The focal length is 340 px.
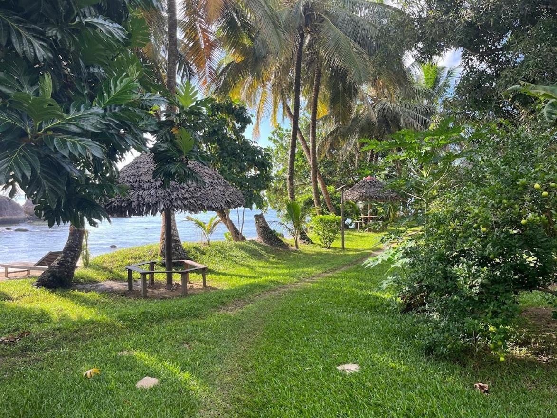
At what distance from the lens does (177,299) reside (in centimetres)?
604

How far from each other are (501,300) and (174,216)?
7.85m

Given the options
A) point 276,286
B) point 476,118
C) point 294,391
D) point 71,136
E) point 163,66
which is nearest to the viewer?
point 71,136

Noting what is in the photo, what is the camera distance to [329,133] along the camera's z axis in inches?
786

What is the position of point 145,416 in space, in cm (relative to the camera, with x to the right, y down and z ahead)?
(-95, 148, 240)

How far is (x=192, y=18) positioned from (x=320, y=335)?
31.6 feet

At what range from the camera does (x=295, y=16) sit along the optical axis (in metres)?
10.3

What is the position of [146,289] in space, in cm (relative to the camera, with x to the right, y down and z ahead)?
(-265, 161, 679)

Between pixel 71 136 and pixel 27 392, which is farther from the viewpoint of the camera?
pixel 27 392

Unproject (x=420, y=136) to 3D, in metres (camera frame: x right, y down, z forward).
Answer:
(1.55, -0.79, 3.68)

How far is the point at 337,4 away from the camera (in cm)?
1166

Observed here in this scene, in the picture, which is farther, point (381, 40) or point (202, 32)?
point (202, 32)

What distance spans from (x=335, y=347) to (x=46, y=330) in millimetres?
3523

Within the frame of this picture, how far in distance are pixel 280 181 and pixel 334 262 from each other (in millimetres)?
11621

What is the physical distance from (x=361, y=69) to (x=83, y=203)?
9.23 metres

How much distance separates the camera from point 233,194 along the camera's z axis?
8.05 metres

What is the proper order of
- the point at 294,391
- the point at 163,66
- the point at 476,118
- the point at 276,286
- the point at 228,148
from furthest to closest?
the point at 163,66
the point at 228,148
the point at 276,286
the point at 476,118
the point at 294,391

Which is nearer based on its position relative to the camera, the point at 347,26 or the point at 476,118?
the point at 476,118

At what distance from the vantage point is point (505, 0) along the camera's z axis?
4.65 metres

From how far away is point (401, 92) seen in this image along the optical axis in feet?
38.5

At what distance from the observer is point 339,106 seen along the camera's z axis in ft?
44.5

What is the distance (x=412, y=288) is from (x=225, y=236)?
430 inches

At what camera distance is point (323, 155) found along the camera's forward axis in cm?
2086
